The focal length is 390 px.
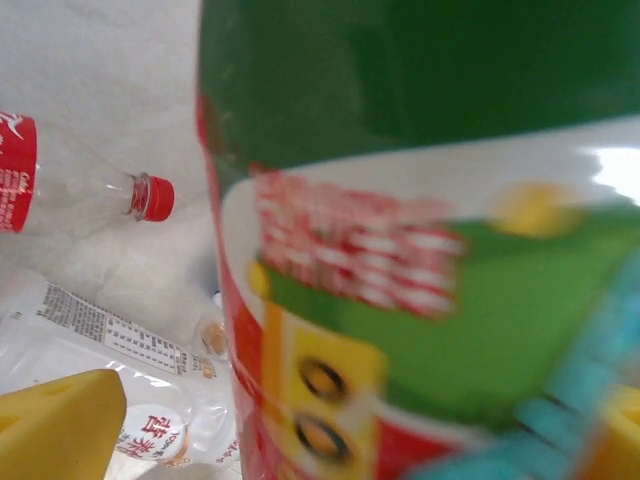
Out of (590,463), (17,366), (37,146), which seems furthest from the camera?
(37,146)

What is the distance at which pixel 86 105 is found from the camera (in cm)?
27.1

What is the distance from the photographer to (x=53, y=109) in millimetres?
254

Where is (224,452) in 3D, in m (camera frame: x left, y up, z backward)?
(0.056, -0.132, -0.244)

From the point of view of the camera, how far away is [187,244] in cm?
31.2

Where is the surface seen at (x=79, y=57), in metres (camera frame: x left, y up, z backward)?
(0.164, 0.129, -0.272)

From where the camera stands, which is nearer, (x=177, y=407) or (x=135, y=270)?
(x=177, y=407)

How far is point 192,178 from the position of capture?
325 millimetres

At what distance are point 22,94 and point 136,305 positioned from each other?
15.2cm

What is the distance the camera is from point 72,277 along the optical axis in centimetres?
24.7

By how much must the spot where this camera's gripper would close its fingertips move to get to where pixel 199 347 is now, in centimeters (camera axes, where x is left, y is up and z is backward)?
(9.0, -4.8, -21.3)

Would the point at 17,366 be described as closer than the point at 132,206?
Yes

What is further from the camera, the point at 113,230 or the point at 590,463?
the point at 113,230

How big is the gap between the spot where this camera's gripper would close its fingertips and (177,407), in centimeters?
15.7

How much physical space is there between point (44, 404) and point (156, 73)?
0.996 feet

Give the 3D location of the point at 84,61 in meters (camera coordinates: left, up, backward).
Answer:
(0.162, 0.127, -0.274)

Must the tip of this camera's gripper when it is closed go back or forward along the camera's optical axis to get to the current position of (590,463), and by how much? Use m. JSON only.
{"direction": "back", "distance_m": 0.024}

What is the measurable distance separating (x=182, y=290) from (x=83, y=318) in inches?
4.15

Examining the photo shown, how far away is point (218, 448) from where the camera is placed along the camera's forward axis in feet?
0.780

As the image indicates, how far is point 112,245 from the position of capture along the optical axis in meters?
0.269

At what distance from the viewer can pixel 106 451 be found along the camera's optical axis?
0.087m

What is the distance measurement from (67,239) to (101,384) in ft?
0.660

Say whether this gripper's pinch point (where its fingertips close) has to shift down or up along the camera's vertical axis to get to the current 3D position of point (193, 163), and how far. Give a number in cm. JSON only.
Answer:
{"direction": "up", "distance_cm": 10.0}

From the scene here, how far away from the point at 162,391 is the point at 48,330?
0.066 metres

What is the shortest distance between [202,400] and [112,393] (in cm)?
15.4

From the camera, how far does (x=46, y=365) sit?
0.572ft

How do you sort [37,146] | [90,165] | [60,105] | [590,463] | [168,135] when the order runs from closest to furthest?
[590,463] → [37,146] → [90,165] → [60,105] → [168,135]
